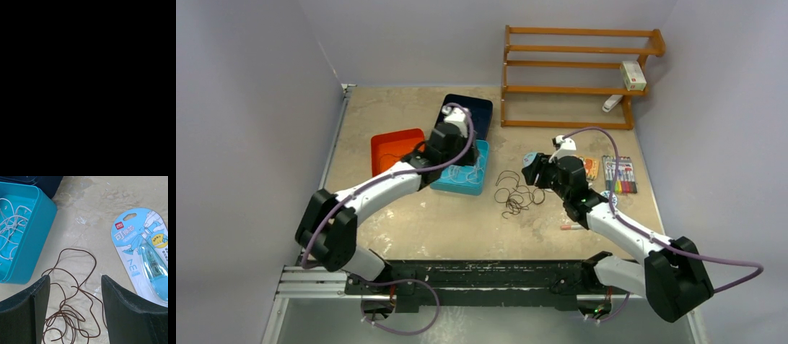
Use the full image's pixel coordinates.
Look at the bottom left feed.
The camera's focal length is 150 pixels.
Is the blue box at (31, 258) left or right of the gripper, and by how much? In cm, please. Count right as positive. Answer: -8.6
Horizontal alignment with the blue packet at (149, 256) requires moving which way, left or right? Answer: right
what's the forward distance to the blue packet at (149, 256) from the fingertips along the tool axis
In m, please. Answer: 0.057
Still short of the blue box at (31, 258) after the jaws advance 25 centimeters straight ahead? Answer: No
